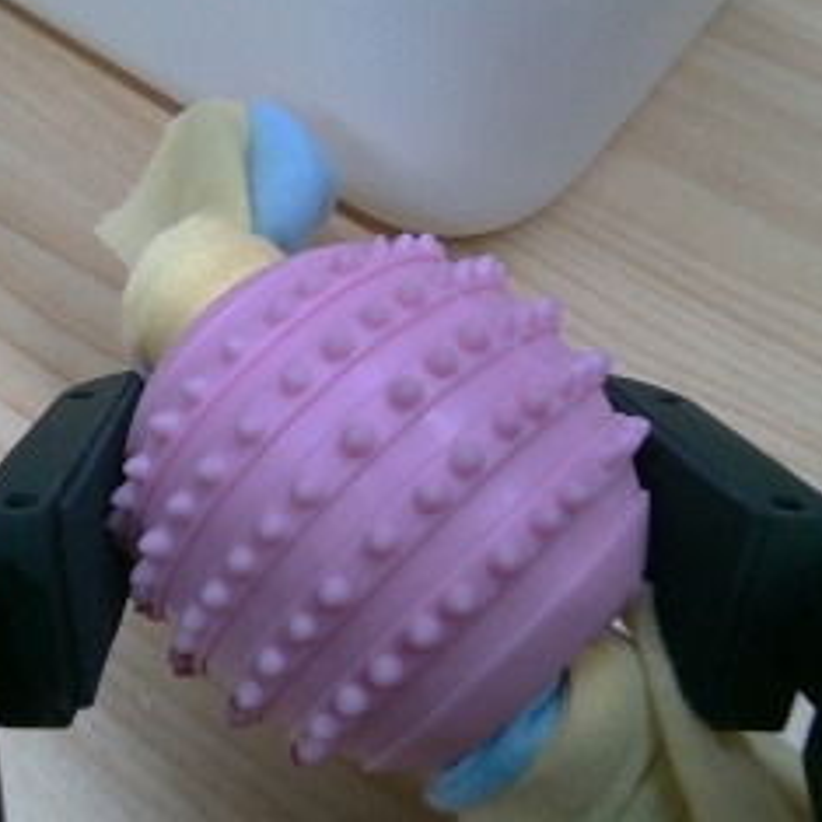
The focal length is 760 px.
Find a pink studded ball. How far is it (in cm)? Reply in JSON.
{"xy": [383, 501], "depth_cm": 6.2}
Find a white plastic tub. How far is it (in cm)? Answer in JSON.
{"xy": [459, 85], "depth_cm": 12.2}
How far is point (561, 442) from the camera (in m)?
0.067
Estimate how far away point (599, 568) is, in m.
0.067
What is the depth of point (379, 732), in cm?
6.6
